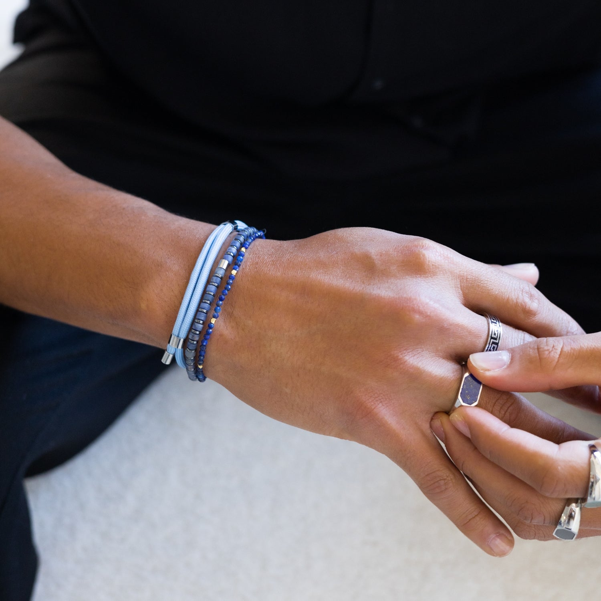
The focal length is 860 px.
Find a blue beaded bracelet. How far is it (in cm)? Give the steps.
Pixel: (221, 301)
Opposite edges: (196, 378), (253, 228)
Size in pixels = √((253 - 196)² + (378 - 228)²) = 160 px
Physical size ≈ 6.5 cm
Depth = focal length · physical size / size in pixels = 860 · 6.5 / 160 = 34.9 cm
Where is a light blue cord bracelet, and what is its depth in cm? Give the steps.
Pixel: (196, 289)
Opposite edges: (168, 364), (225, 222)
Size in pixels = √((225 - 168)² + (364 - 222)²) = 153 px
Physical size ≈ 6.1 cm
Depth = focal length · physical size / size in pixels = 860 · 6.1 / 153 = 34.3 cm
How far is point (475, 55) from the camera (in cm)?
44.5
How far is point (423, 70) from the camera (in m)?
0.44
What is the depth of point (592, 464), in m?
0.31
